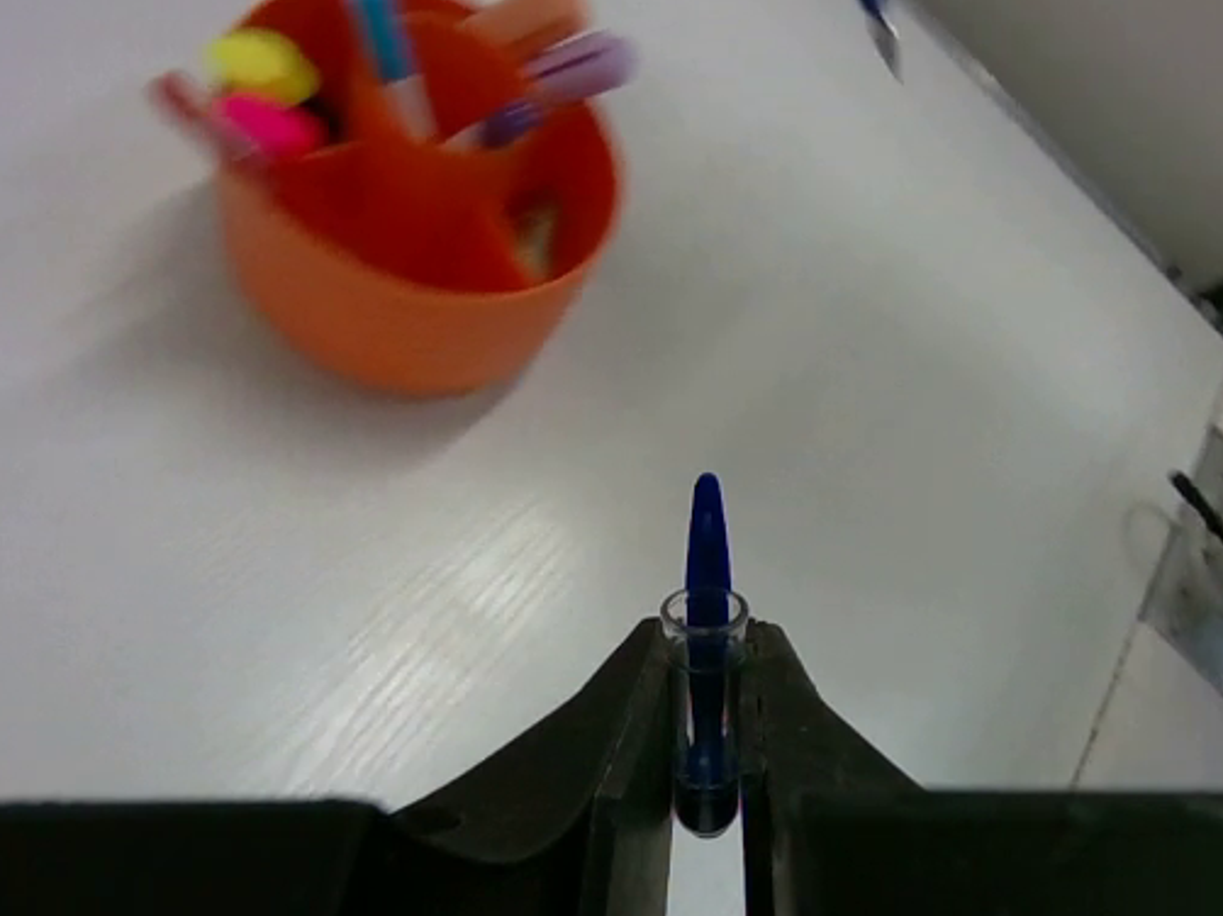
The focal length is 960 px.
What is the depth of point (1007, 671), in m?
0.518
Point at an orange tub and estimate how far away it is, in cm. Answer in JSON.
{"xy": [410, 210], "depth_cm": 35.0}
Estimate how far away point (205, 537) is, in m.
0.354
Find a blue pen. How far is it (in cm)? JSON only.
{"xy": [373, 1], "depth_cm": 31.4}
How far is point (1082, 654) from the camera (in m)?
0.551
